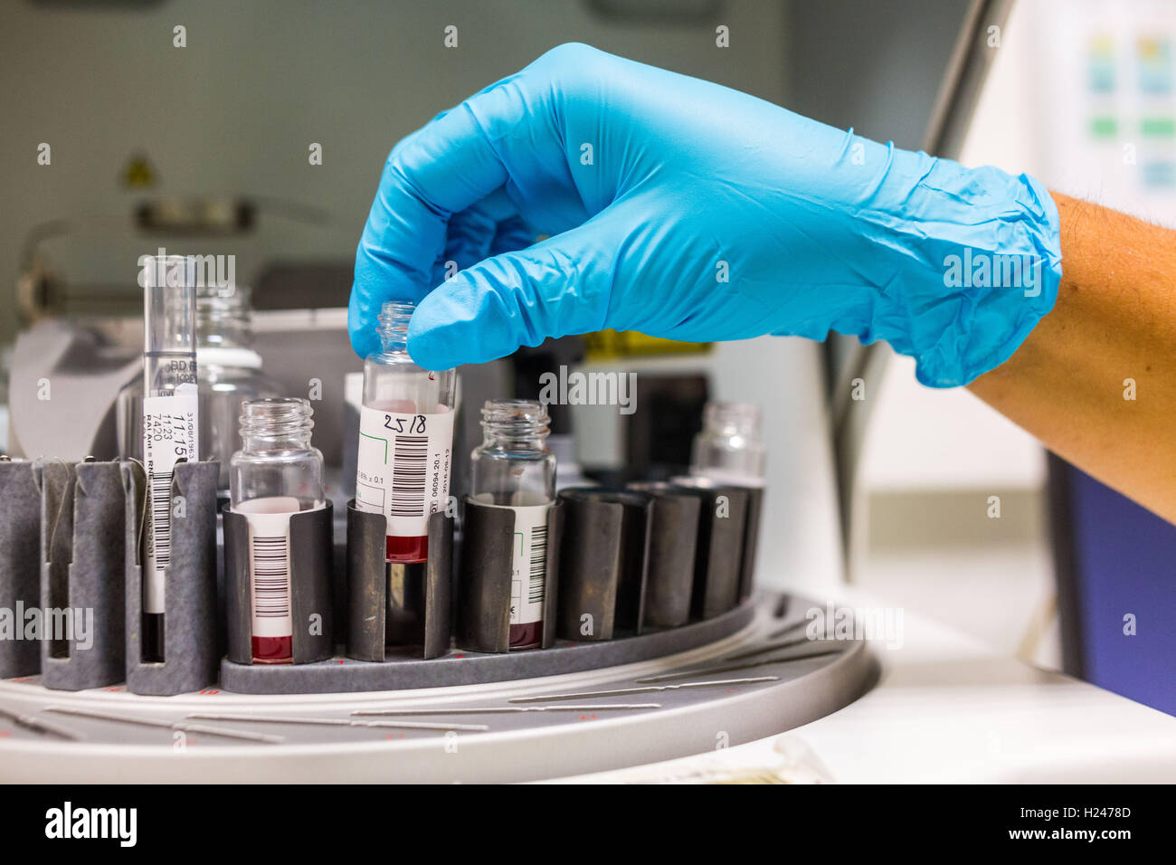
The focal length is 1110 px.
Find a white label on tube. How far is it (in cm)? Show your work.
Location: (160, 469)
Endpoints: (148, 613), (179, 386)
Apparent span = sqrt((179 - 148)^2 + (613 - 386)^2) = 229 px
Actual span ≈ 5.5 cm
Depth = focal length * actual span / apparent span = 1110 * 5.5 / 229 = 26.7 cm
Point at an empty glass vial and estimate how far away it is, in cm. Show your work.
Location: (270, 508)
Endpoints: (270, 661), (277, 400)
Apparent span = sqrt((277 - 270)^2 + (661 - 400)^2) = 261 px
Actual span ≈ 6.5 cm
Depth = focal length * actual span / apparent span = 1110 * 6.5 / 261 = 27.6 cm
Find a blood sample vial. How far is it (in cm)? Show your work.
Location: (404, 438)
Endpoints: (400, 301), (407, 563)
Apparent span = sqrt((407 - 400)^2 + (563 - 301)^2) = 262 px
Actual span ≈ 6.5 cm
Depth = focal length * actual span / apparent span = 1110 * 6.5 / 262 = 27.5 cm
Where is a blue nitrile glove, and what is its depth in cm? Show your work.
Location: (690, 227)
Endpoints: (379, 204), (1055, 257)
Apparent span = sqrt((1055 - 379)^2 + (257 - 204)^2) = 678 px
Actual span ≈ 18.0 cm
Depth = focal length * actual span / apparent span = 1110 * 18.0 / 678 = 29.5 cm
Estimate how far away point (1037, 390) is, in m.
0.328
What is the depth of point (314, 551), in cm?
26.8
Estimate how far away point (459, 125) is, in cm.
29.7
